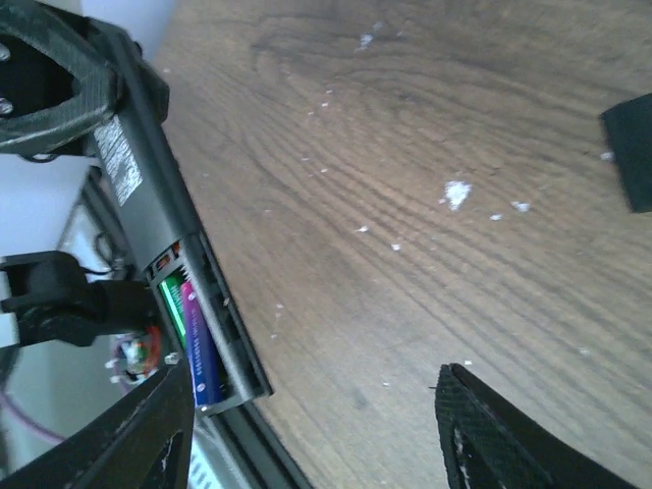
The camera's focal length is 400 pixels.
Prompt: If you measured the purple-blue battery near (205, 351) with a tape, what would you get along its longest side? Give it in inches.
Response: 1.6 in.

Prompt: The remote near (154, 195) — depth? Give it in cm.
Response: 14.2 cm.

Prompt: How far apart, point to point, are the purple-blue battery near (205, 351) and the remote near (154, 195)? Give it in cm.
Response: 5.8 cm.

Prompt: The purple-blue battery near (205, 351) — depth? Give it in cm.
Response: 13.3 cm.

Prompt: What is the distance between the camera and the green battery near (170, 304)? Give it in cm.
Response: 14.6 cm.

